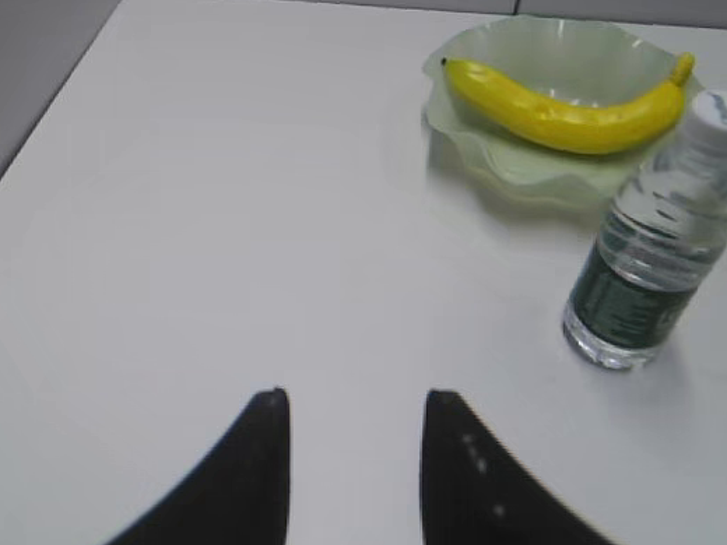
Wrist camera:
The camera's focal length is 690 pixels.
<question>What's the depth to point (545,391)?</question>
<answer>16.1 in.</answer>
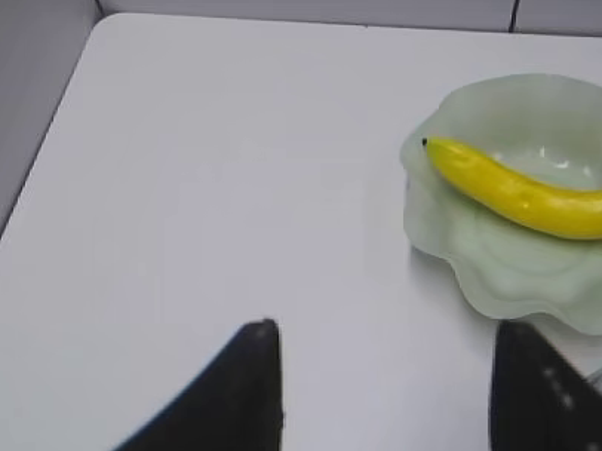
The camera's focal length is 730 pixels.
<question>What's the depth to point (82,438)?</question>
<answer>20.3 in.</answer>
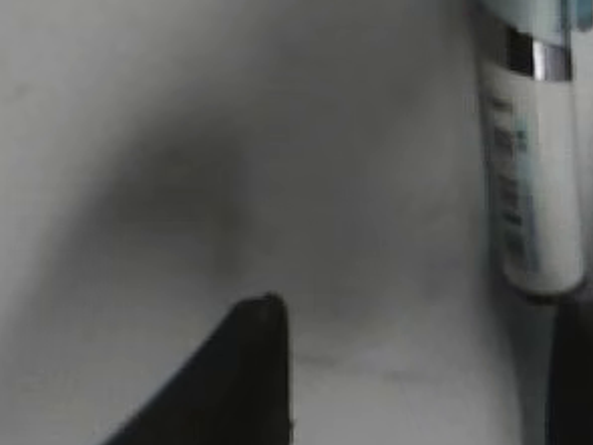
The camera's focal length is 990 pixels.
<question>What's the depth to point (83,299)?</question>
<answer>5.5 in.</answer>
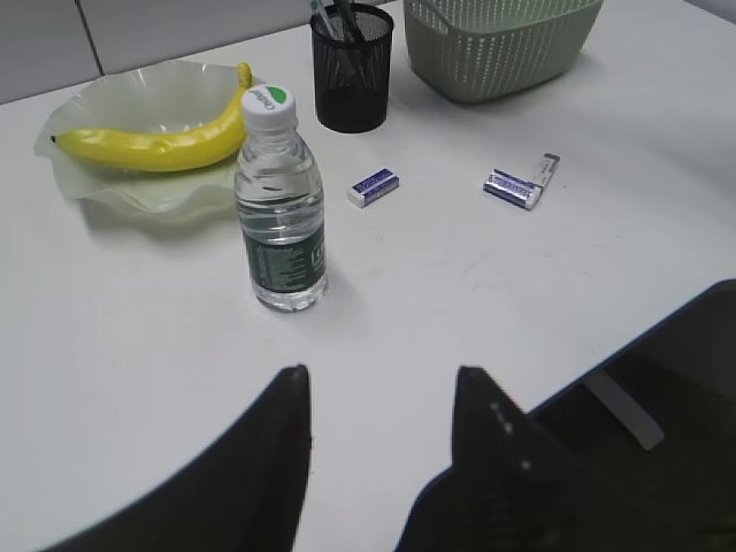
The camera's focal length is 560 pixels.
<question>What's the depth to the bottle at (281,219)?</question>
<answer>14.4 in.</answer>
